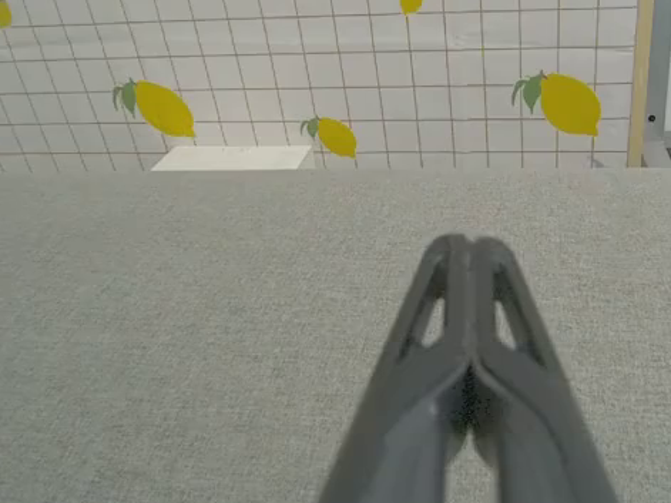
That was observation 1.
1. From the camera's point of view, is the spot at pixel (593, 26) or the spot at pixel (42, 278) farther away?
spot at pixel (593, 26)
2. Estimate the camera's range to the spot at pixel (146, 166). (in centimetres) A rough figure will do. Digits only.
115
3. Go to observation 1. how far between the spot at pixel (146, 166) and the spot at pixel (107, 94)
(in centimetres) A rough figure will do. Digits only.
12
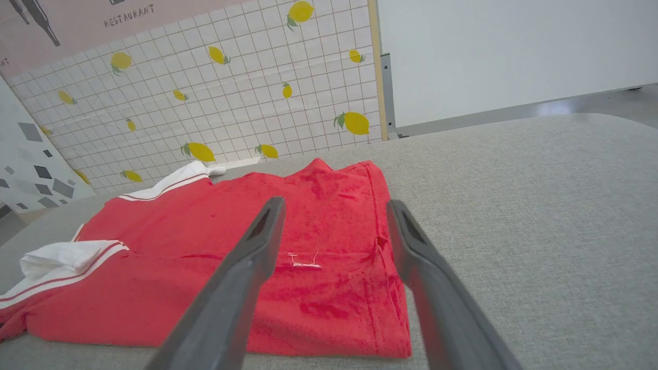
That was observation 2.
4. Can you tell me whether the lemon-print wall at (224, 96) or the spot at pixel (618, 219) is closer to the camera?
spot at pixel (618, 219)
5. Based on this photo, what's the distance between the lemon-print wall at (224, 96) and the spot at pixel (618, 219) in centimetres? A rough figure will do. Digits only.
94
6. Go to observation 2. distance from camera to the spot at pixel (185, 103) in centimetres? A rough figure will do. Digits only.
89
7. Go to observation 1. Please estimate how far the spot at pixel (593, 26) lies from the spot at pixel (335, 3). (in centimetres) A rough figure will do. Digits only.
34
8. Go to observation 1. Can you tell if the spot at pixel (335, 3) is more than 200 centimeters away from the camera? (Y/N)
N.
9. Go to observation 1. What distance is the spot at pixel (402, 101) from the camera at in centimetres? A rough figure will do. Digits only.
97
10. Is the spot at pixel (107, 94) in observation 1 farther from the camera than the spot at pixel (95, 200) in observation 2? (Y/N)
Y.
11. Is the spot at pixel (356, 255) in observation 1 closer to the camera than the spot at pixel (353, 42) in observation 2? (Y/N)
Y.
